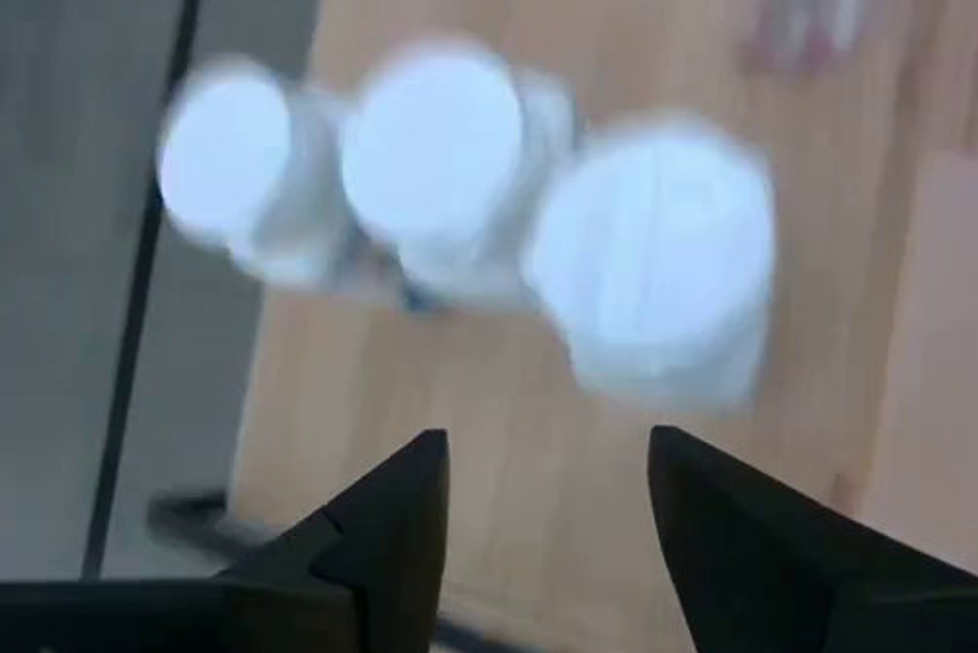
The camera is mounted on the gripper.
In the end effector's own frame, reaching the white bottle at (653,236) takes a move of 1.5 centimetres to the right, 3.8 centimetres up and 0.2 centimetres forward.
